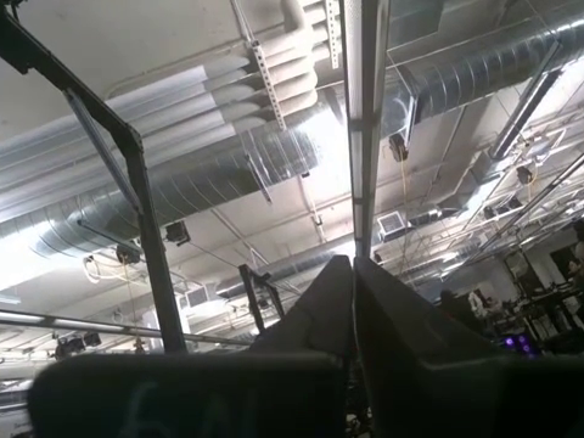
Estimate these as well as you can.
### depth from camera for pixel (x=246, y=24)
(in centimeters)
Around 210.1 centimeters.

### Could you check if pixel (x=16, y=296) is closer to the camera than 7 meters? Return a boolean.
True

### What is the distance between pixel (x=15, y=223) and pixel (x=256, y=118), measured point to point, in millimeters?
I get 1766 millimeters.

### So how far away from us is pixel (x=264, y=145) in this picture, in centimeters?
255.3 centimeters or so.

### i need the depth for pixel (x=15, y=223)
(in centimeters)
Roughly 273.0 centimeters from the viewpoint.

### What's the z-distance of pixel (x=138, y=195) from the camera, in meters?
Maybe 0.898 meters.

